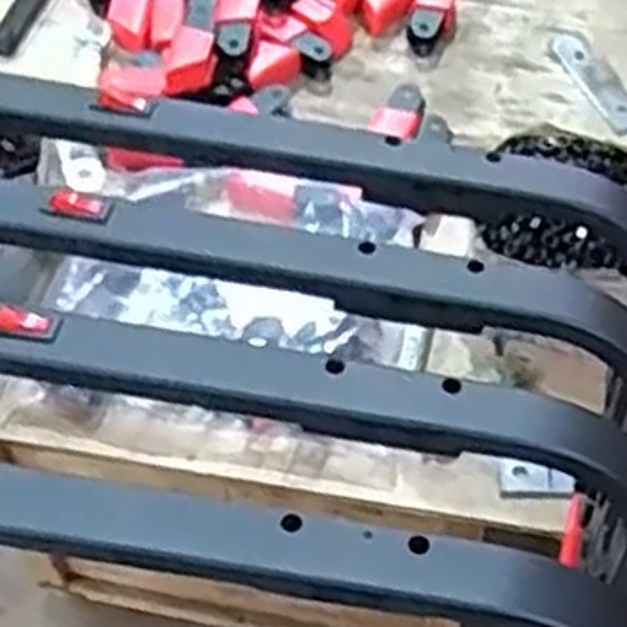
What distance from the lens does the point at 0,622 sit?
62.80 inches

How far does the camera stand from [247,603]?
4.835 feet

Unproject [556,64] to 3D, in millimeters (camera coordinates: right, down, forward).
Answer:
(215, -219, 1049)

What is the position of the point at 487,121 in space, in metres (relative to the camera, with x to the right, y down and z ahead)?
(0.147, -0.161, 1.005)

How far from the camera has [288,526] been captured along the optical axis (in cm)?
46.2

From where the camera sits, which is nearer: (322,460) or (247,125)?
(247,125)

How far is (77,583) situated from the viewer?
148.9cm

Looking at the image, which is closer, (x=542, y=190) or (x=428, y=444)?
(x=428, y=444)

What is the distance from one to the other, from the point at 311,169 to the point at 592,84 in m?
0.52

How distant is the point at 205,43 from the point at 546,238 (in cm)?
34.4

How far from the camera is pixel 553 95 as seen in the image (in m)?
1.03

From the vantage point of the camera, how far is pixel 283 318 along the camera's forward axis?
0.88 m

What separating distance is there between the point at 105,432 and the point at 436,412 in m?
0.40

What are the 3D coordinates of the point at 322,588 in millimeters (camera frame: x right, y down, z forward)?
(3, 107, 455)

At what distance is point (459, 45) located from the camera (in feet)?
3.46

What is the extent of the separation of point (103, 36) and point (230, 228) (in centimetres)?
54.1

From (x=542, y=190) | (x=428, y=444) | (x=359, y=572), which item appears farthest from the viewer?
(x=542, y=190)

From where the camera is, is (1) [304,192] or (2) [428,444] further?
(1) [304,192]

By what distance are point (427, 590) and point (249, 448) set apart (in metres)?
0.39

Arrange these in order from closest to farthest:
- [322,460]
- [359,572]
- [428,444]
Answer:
1. [359,572]
2. [428,444]
3. [322,460]

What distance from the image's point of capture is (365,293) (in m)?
0.55

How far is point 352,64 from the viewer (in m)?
1.05

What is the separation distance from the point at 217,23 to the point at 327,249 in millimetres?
498
